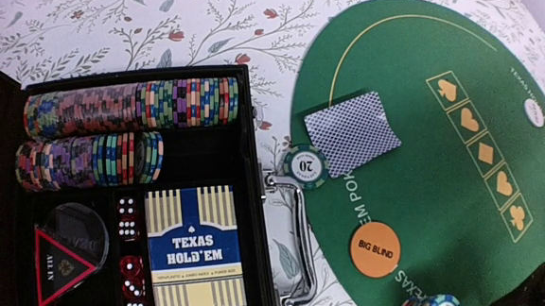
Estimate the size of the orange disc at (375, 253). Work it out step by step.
Actual span ≈ 4.9 cm
Opposite edges: (375, 222), (375, 277)
Span in the image = 277 - 222 = 55 px
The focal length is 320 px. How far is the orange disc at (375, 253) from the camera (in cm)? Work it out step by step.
Depth = focal length * actual span / span in the image = 320 * 4.9 / 55 = 28.5 cm
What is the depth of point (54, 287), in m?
0.180
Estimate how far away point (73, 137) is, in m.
0.200
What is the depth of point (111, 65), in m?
0.259
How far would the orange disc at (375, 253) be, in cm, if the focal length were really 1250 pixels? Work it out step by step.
Depth = focal length * actual span / span in the image = 1250 * 4.9 / 55 = 111.4 cm
